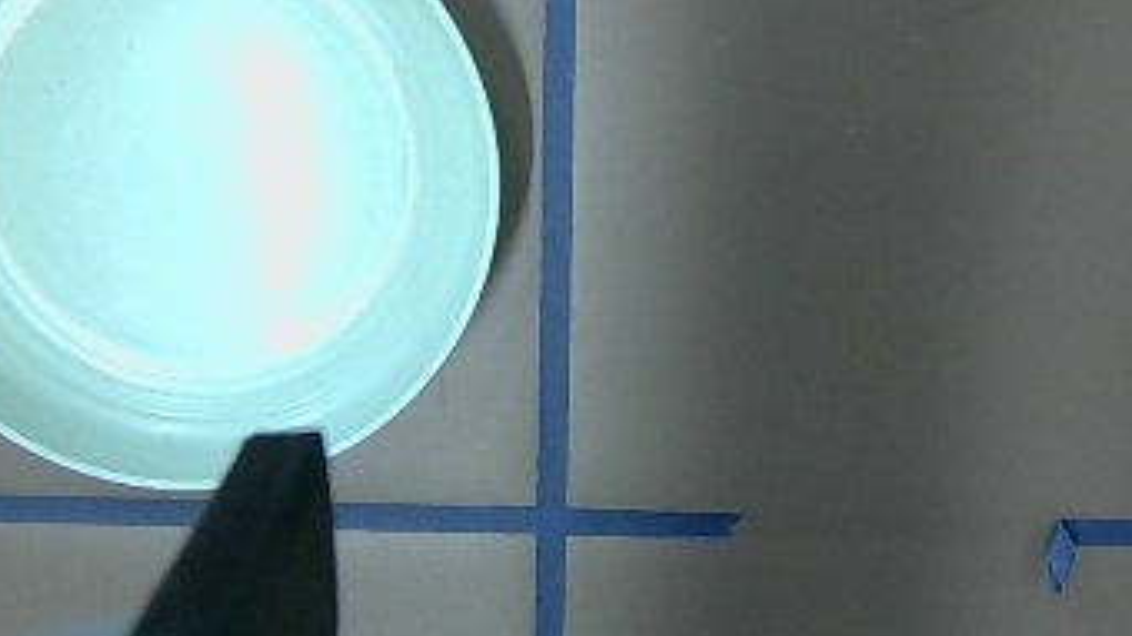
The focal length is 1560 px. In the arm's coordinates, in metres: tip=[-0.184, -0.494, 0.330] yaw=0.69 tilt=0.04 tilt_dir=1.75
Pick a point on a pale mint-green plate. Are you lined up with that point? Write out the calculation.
Pale mint-green plate: at (171, 154)
Where the gripper would land: (723, 41)
Error right in the image ≈ -0.173 m
Error up in the image ≈ -0.032 m
Image right, in the arm's axes = (cos(yaw), sin(yaw)) = (cos(0.69), sin(0.69)) = (0.771, 0.637)
Image up, in the arm's axes = (-sin(yaw), cos(yaw)) = (-0.637, 0.771)
Move = error right × image right + error up × image up = -0.173 × (0.771, 0.637) + (-0.032) × (-0.637, 0.771) = (-0.113, -0.135) m
Target = tip + move = (-0.184, -0.494) + (-0.113, -0.135) = (-0.297, -0.629) m
Length of the move = √((-0.113)² + (-0.135)²) = 0.176 m
Lined up (within 0.02 m)? 0.176 ≥ 0.02, so no
